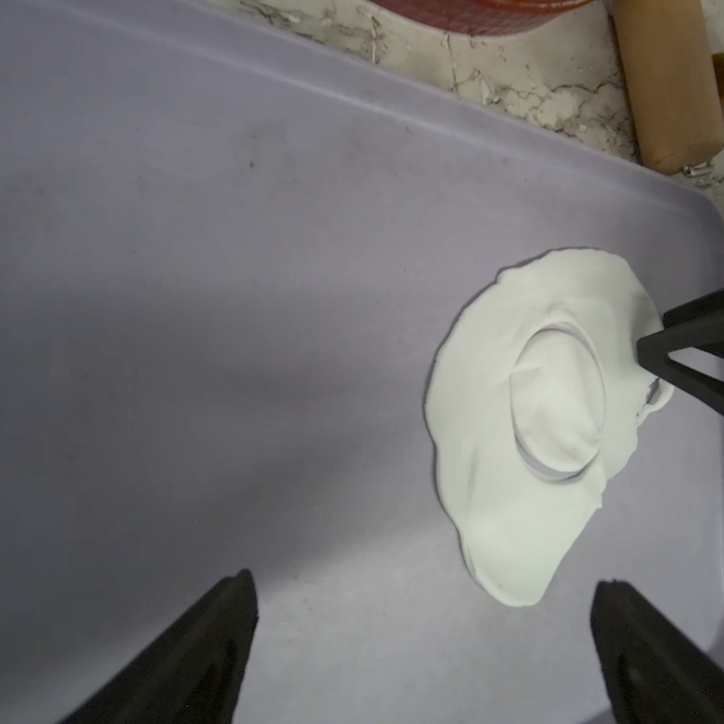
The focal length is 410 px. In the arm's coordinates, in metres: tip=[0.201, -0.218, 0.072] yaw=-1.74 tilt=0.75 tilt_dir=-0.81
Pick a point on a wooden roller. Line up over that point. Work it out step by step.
Wooden roller: pixel (665, 81)
Spot straight below the gripper: (342, 534)
Gap right in the picture ≈ 0.163 m
Gap up in the picture ≈ 0.205 m
Picture right, in the arm's axes = (cos(yaw), sin(yaw)) = (cos(-1.74), sin(-1.74)) = (-0.168, -0.986)
Picture up, in the arm's axes = (-sin(yaw), cos(yaw)) = (0.986, -0.168)
Move = gap right × picture right + gap up × picture up = 0.163 × (-0.168, -0.986) + 0.205 × (0.986, -0.168) = (0.175, -0.195) m
Goal = tip + move = (0.201, -0.218) + (0.175, -0.195) = (0.376, -0.413) m
Length of the move = √(0.175² + (-0.195)²) = 0.262 m
Lined up before the move (within 0.02 m)? 0.262 ≥ 0.02, so no
